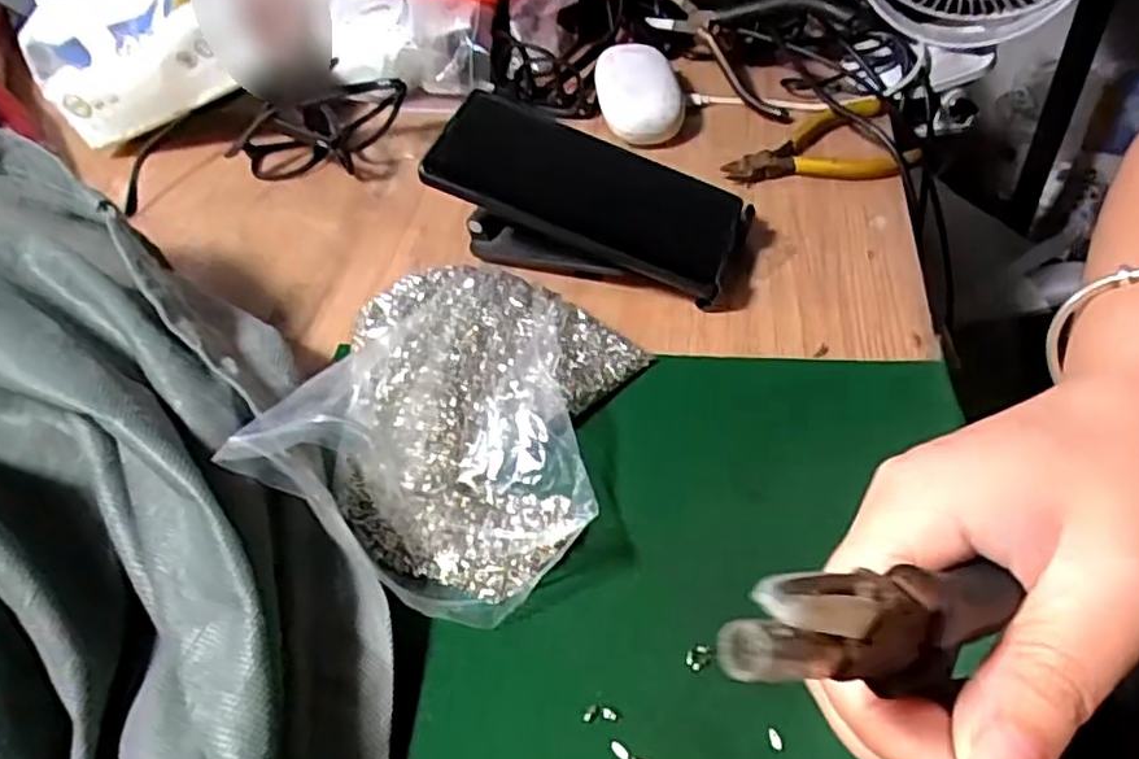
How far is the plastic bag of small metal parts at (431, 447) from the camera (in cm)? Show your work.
Edge pixels: (553, 293), (350, 557)
Real size ≈ 15.2 cm
Size in pixels = √((553 − 350)² + (557 − 293)²) = 333 px
Focal length ≈ 770 px
Depth = focal length × real size ÷ size in pixels = 770 × 15.2 ÷ 333 = 35.1 cm
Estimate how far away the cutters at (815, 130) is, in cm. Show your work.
Edge pixels: (737, 182), (890, 155)
Real size ≈ 9.9 cm
Size in pixels = √((890 − 737)² + (182 − 155)²) = 155 px
Depth = focal length × real size ÷ size in pixels = 770 × 9.9 ÷ 155 = 49.2 cm
